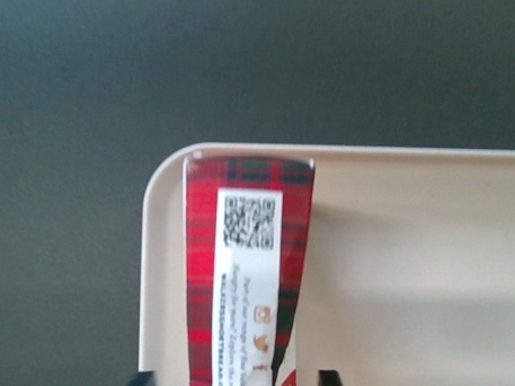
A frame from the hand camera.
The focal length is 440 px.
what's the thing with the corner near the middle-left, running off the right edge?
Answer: It's a cream tray with rounded corners and a raised rim.
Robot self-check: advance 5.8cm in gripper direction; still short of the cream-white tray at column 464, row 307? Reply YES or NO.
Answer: YES
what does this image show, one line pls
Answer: A red tartan shortbread box with a QR code label in a cream tray on a dark surface, seen from just above a gripper.
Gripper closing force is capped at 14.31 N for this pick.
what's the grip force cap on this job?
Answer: The gripper closing force is capped at 14.31 N.
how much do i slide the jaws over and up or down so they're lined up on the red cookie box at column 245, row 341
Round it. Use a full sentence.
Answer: To point right at the red cookie box at column 245, row 341, I need to shift 1cm right and 3cm up.
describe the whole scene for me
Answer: A cream tray with a rounded corner sits on a dark grey surface. In its left part is a red tartan box with a white label carrying a QR code, small orange icons and some text. Dark gripper tips just show at the bottom edge.
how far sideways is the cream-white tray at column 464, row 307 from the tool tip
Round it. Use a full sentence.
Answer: The lateral offset of the cream-white tray at column 464, row 307 from the gripper fingertips is 12cm right.
